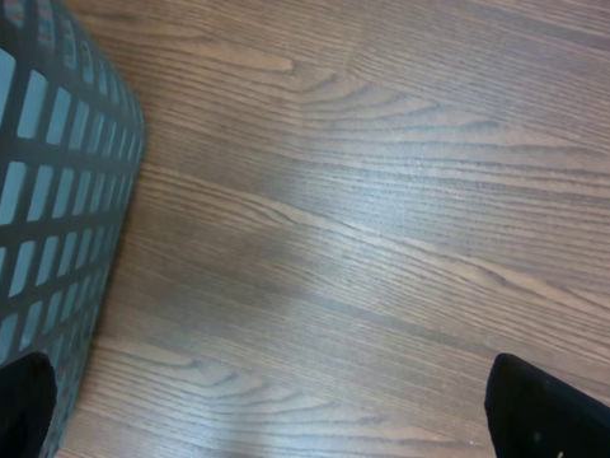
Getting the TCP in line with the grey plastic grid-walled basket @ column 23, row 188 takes 10.0 centimetres to the left and 1.2 centimetres up.
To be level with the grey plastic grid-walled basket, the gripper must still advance 9.2 centimetres.
